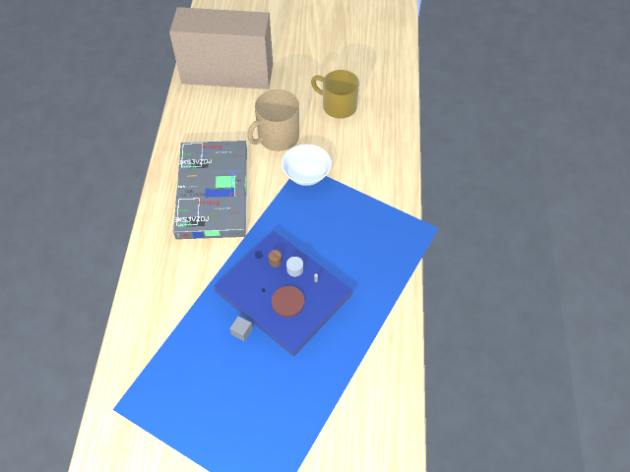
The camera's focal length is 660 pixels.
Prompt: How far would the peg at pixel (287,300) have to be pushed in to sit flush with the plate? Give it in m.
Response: 0.006 meters

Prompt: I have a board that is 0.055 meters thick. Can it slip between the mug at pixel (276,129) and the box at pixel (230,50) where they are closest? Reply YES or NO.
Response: YES

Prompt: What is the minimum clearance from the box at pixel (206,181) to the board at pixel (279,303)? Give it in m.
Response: 0.037 meters

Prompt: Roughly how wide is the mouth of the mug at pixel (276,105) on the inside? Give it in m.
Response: 0.082 meters

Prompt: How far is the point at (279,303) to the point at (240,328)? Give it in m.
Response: 0.076 meters

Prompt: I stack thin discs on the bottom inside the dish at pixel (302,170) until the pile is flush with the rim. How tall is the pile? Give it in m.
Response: 0.018 meters

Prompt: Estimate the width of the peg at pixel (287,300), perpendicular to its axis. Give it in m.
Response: 0.055 meters

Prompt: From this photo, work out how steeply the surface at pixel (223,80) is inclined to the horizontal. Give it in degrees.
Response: 90 degrees

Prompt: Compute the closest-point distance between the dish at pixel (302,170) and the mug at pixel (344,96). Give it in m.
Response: 0.102 meters

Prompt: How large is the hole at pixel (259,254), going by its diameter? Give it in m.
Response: 0.017 meters

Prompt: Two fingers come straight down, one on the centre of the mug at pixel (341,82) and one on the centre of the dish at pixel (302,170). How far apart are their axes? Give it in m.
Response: 0.185 meters

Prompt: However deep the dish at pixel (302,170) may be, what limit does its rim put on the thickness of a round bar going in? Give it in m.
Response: 0.090 meters

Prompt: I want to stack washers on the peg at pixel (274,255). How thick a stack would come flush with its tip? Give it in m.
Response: 0.020 meters

